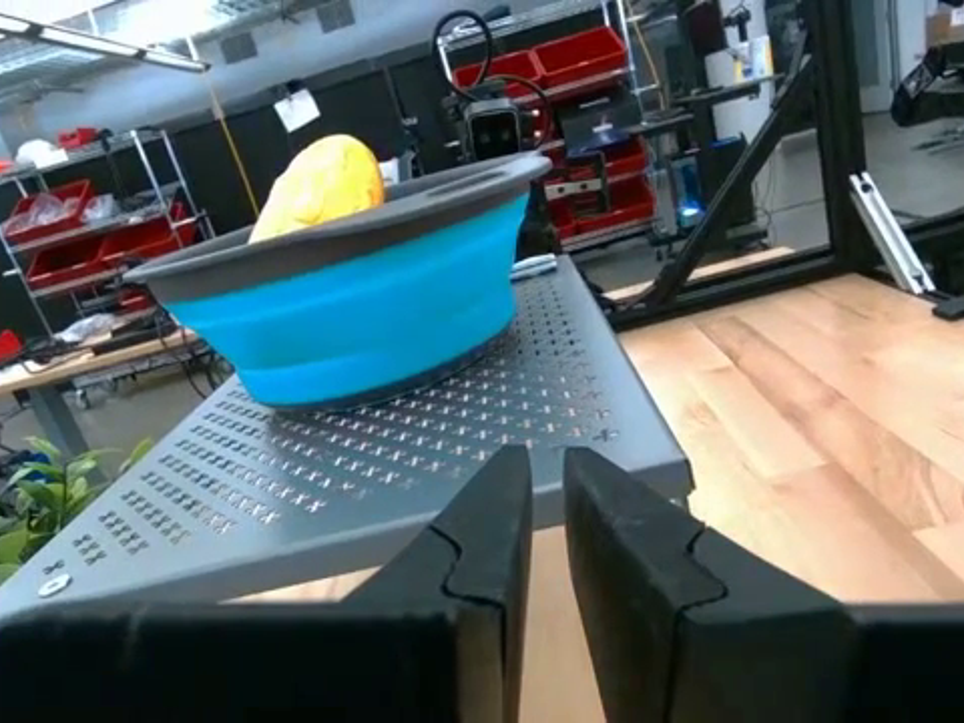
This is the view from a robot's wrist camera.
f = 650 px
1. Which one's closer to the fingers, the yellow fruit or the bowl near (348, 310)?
The answer is the bowl.
